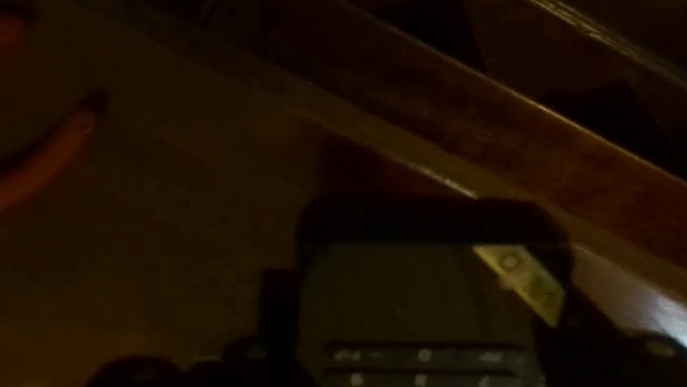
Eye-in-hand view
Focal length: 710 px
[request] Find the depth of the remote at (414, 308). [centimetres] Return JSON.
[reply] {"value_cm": 15.6}
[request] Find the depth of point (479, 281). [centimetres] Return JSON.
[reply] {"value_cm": 15.3}
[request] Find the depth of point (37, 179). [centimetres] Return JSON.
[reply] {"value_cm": 18.6}
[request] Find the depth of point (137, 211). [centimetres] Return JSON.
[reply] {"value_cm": 20.6}
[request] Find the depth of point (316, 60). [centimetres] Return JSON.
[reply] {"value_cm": 30.0}
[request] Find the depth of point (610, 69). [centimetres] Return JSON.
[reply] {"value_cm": 44.6}
